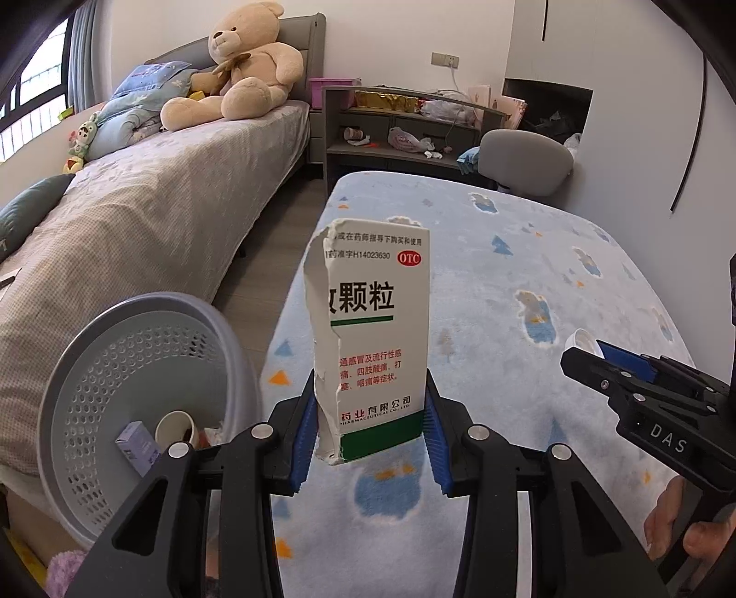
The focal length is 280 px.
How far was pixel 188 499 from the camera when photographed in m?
0.05

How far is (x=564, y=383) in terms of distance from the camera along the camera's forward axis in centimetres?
22.6

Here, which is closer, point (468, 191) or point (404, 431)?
point (404, 431)

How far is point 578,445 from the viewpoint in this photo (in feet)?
0.59

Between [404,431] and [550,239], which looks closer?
[404,431]

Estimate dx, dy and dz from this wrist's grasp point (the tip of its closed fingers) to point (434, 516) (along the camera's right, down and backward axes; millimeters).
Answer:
(43, 101, -20)

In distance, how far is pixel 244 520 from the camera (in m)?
0.04

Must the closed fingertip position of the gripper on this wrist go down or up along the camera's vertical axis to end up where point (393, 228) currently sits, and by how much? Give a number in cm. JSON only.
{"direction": "up", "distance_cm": 6.1}

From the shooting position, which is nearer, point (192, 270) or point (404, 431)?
point (404, 431)

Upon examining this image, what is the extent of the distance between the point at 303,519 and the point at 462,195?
0.55 m

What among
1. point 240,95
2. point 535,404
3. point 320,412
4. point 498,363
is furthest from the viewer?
point 240,95

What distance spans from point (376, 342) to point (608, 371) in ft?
0.43

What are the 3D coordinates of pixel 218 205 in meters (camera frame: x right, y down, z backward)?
(-0.437, -0.313, -0.691)

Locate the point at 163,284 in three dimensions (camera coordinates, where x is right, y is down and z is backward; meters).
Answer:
(-0.471, -0.068, -0.519)

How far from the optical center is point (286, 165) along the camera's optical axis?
1.14 meters

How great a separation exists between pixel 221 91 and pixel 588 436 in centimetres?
179.1

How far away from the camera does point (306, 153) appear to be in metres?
1.39

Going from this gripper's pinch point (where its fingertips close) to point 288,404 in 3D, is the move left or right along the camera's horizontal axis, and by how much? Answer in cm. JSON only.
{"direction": "left", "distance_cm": 2.8}

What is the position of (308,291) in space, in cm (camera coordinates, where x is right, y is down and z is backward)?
(-1.8, -0.7, -8.2)

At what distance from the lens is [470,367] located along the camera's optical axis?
0.775ft

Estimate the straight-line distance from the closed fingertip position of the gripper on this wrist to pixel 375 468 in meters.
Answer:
0.08

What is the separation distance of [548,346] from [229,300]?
2.919 feet

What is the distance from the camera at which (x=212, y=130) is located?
26.45 inches

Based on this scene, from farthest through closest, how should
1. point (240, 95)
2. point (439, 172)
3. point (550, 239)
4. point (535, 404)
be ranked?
point (439, 172)
point (240, 95)
point (550, 239)
point (535, 404)

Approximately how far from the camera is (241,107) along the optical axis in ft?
2.54

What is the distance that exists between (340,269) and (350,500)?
0.513 feet

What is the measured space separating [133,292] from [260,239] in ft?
2.38
